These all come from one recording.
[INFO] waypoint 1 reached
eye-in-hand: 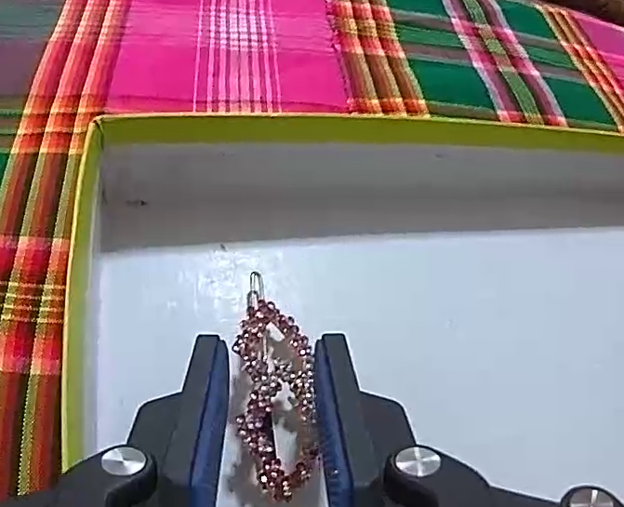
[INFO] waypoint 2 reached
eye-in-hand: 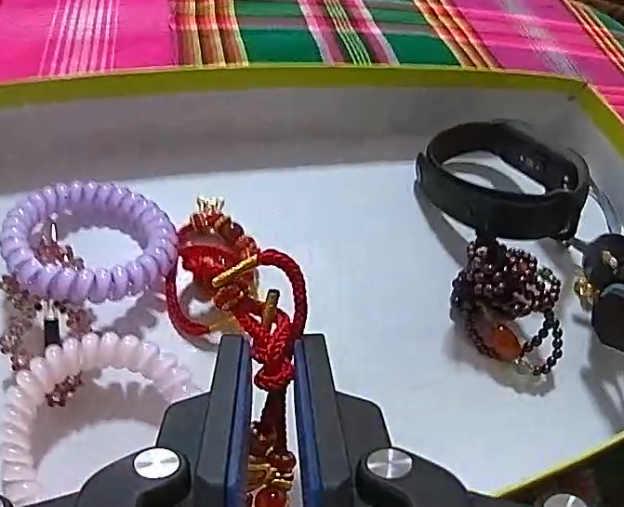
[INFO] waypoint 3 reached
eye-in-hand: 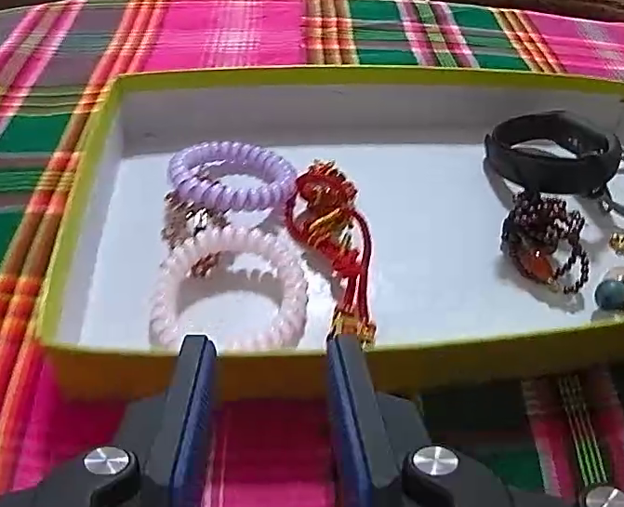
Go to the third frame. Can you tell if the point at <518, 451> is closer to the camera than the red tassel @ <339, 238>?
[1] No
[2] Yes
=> 2
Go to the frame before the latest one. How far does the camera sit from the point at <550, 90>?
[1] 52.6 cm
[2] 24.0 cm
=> 2
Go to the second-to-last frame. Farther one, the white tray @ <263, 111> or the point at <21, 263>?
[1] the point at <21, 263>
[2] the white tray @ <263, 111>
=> 2
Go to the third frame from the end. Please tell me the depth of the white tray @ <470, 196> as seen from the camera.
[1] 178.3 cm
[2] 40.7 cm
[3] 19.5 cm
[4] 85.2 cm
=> 3
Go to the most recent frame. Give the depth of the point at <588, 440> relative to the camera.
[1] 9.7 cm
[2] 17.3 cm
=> 2
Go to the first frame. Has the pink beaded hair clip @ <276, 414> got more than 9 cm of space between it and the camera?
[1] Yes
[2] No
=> 1
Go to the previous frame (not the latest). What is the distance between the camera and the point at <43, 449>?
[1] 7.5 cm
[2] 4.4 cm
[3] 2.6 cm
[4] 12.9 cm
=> 4
